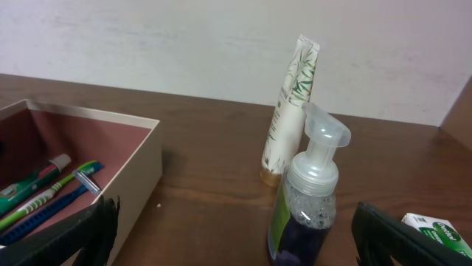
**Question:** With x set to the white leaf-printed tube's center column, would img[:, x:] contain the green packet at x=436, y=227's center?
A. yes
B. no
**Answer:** A

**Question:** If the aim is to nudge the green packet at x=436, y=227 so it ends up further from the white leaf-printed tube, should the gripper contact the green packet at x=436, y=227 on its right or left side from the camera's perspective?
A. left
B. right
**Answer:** A

